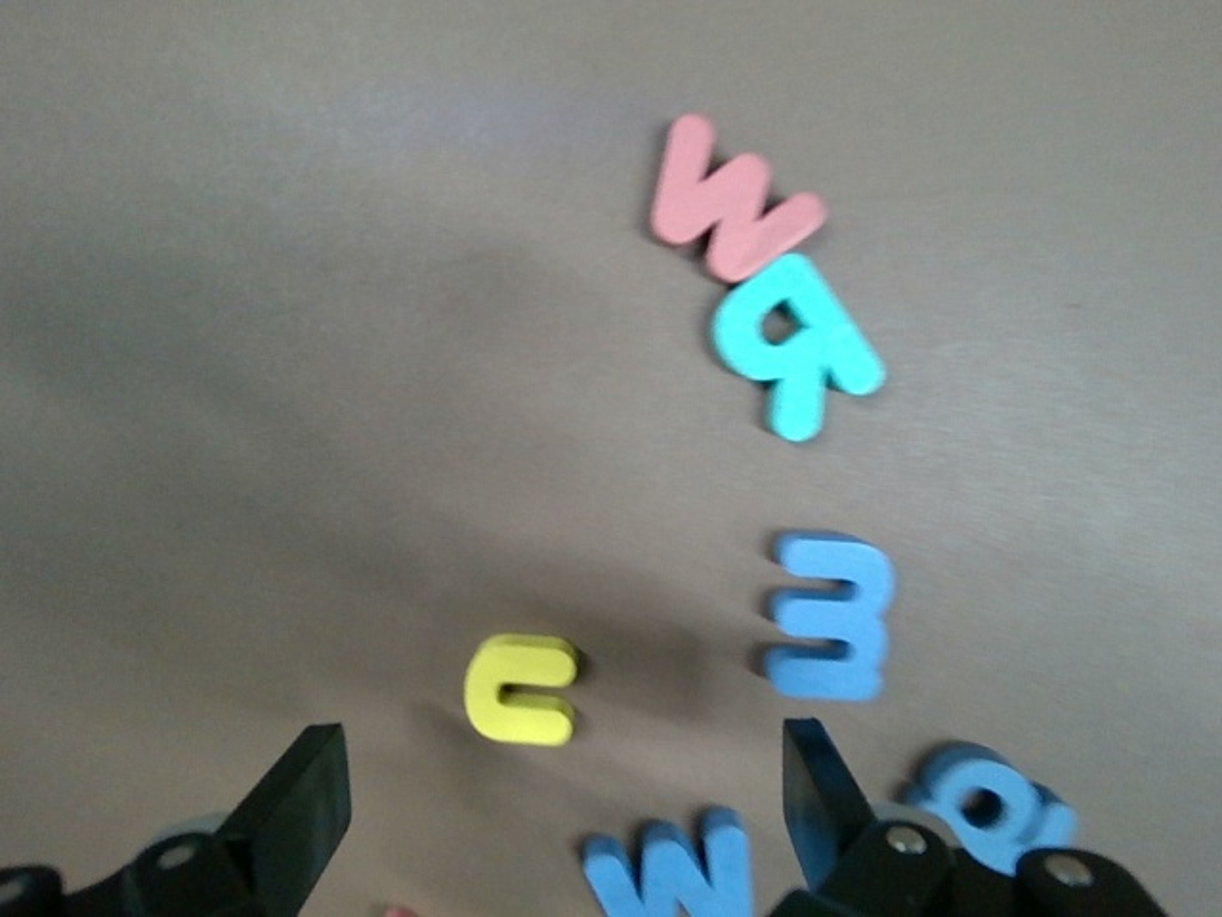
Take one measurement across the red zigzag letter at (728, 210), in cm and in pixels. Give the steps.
Actual size ≈ 3.1 cm
Endpoints: (663, 164), (786, 251)
Apparent size = √((786 - 663)² + (251 - 164)²) = 151 px
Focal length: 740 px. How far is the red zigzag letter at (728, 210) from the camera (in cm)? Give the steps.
Distance from the camera = focal length · actual size / apparent size = 740 · 3.1 / 151 = 15.2 cm
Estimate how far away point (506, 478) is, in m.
0.168
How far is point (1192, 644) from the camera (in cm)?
16.9
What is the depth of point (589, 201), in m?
0.159
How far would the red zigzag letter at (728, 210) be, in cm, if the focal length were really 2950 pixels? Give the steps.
Distance from the camera = focal length · actual size / apparent size = 2950 · 3.1 / 151 = 60.6 cm
